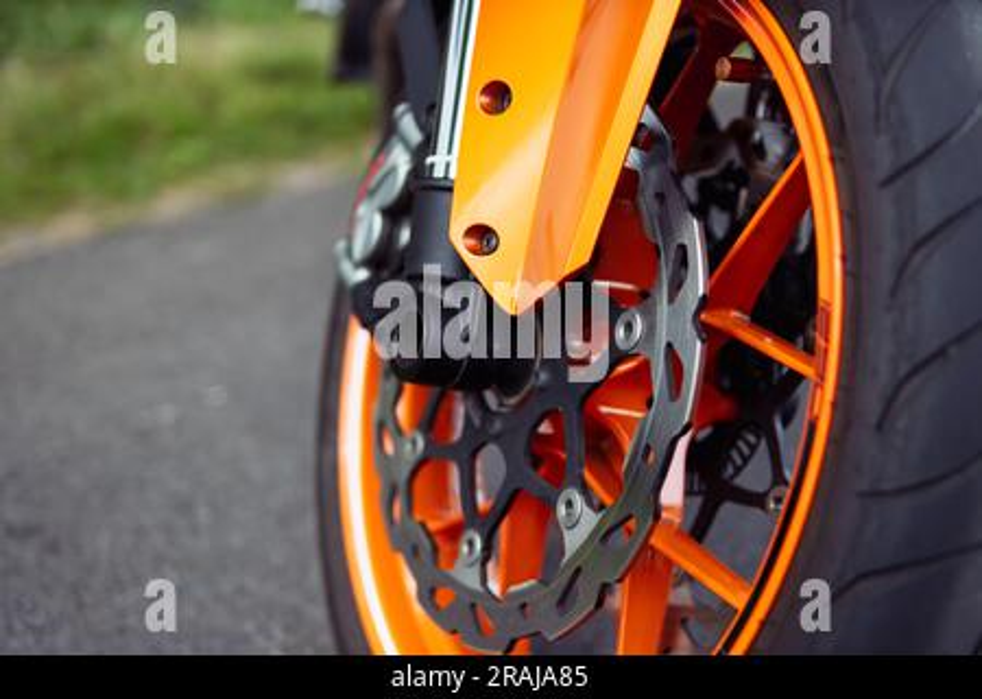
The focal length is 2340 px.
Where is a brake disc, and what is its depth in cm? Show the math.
Location: (518, 429)
Endpoints: (448, 630), (692, 219)
Apparent size = √((692 - 448)² + (630 - 219)²) = 478 px
Real size ≈ 26.4 cm
Depth = focal length × real size / apparent size = 2340 × 26.4 / 478 = 129.2 cm
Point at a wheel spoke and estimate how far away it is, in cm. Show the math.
Location: (762, 243)
Endpoints: (723, 306), (804, 164)
Apparent size = √((804 - 723)² + (306 - 164)²) = 163 px
Real size ≈ 9.1 cm
Depth = focal length × real size / apparent size = 2340 × 9.1 / 163 = 130.6 cm
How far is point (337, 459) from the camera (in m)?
1.595
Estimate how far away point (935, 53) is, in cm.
113.0
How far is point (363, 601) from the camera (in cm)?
152.7
